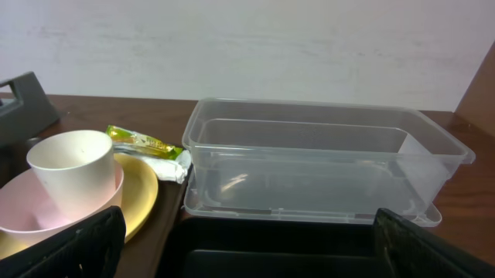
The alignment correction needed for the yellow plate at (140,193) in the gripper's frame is 13cm left and 12cm down.
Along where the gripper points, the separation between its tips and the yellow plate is 18cm.
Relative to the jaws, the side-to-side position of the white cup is 20cm left.
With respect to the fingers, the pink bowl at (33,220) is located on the left.
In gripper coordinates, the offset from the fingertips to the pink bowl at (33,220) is 23cm left, 13cm down and 14cm forward.
